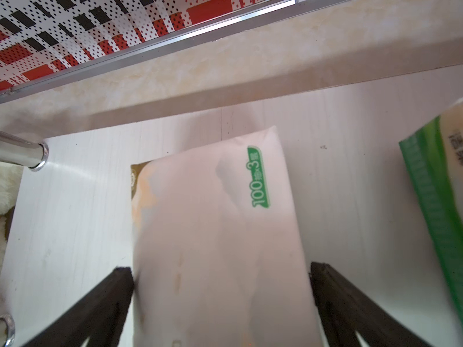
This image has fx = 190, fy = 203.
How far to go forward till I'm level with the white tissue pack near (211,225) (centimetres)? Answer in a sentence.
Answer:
The remaining forward travel before the fingers are even with the white tissue pack near (211,225) is 0.5 centimetres.
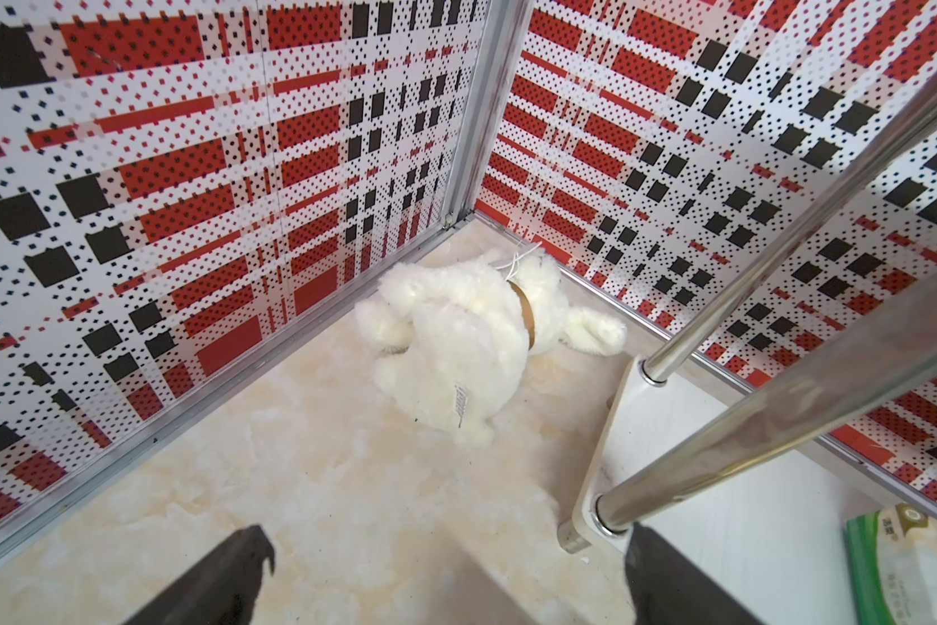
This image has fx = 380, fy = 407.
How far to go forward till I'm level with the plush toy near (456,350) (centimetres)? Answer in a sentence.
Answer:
The remaining forward travel before the fingers are even with the plush toy near (456,350) is 19.3 centimetres.
